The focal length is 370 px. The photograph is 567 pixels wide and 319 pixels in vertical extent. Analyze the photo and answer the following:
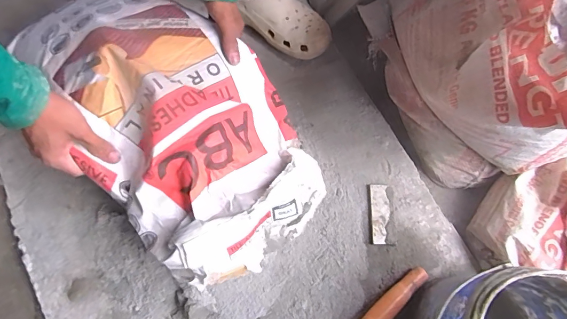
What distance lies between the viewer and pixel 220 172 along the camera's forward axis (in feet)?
1.54

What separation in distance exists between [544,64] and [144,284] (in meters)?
0.58

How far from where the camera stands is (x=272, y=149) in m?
0.56

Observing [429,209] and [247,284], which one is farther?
[429,209]

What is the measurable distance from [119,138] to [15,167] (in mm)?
287

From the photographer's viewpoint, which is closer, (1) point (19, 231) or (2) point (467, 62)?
(2) point (467, 62)

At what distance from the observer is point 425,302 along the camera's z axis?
1.793ft

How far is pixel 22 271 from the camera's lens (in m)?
0.60

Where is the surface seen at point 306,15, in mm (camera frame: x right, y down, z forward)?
(44, -272, 705)

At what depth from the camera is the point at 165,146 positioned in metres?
0.44

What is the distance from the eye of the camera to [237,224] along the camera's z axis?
44.6 cm

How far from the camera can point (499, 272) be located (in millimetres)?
442

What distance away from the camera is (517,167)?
0.59 metres

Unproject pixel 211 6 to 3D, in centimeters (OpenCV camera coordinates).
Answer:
(-9.5, -20.3, 49.4)

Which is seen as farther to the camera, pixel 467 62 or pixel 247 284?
pixel 247 284

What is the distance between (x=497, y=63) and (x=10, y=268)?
0.76m

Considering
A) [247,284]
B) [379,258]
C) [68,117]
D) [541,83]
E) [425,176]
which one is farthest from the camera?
[425,176]

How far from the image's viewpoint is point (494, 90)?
1.414 feet

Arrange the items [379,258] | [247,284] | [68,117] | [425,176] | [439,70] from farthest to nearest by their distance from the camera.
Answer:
[425,176] → [379,258] → [247,284] → [439,70] → [68,117]

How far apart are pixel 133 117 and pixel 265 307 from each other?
0.34 meters

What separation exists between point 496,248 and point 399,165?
20.0 cm

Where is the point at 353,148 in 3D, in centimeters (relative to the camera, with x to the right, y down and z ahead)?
(12.7, -2.1, 67.6)

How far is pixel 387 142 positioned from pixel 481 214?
0.20 metres
